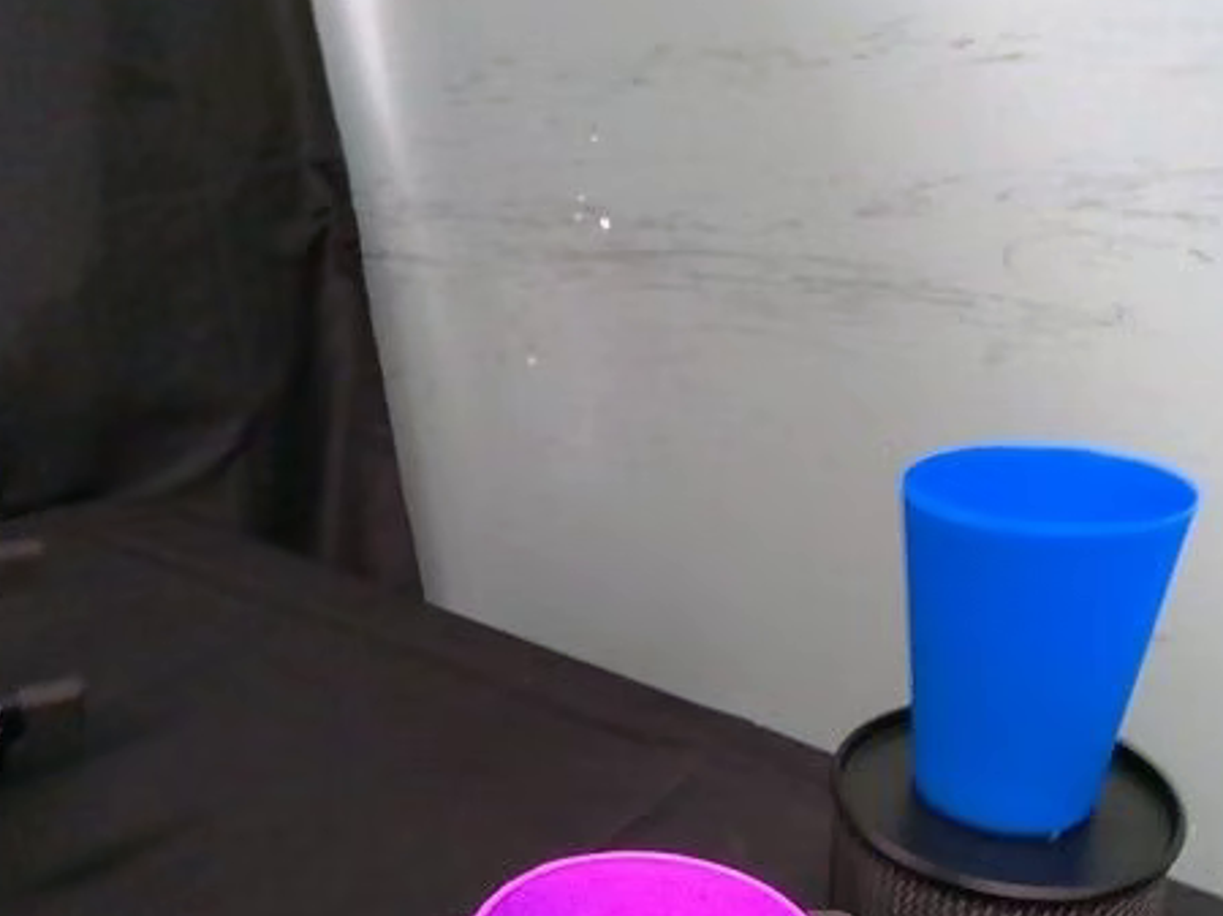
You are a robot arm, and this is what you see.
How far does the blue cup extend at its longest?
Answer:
10 cm
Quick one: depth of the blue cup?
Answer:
22 cm
